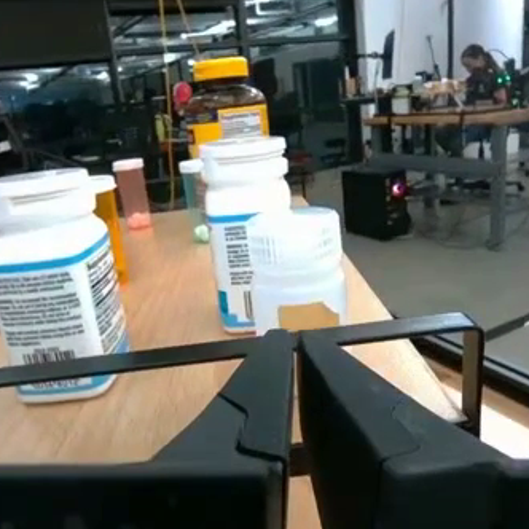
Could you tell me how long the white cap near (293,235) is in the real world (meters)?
0.035 meters
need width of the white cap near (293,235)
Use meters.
0.025 meters
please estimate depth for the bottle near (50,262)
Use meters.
0.206 meters
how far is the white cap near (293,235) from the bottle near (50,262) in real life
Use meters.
0.097 meters
